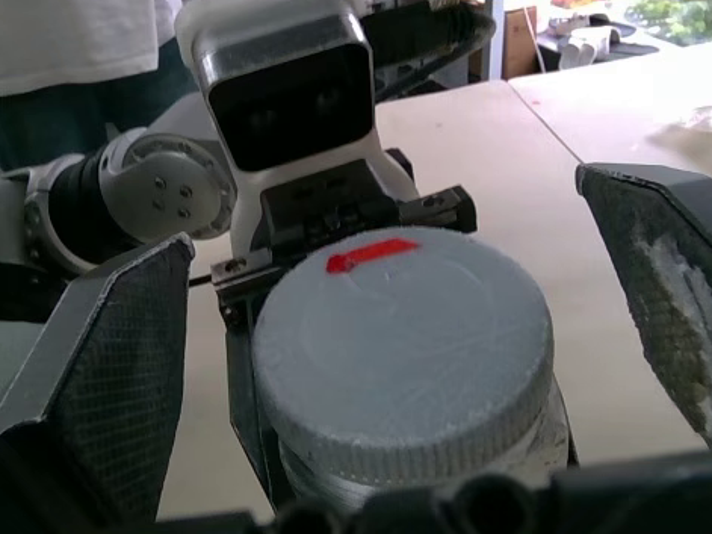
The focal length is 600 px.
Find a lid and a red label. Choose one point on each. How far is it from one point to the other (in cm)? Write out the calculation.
Lid: pixel (404, 345), depth: about 8.4 cm
Red label: pixel (343, 262), depth: about 10.2 cm
Difference in the image plane: about 1.3 cm
Depth difference = 10.2 - 8.4 = 1.8 cm
Straight-line distance = sqrt(difference in the image plane^2 + depth difference^2) = sqrt(1.3^2 + 1.8^2) = 2.2 cm
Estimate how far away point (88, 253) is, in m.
0.294
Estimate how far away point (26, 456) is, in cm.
6.0
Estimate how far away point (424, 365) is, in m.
0.081
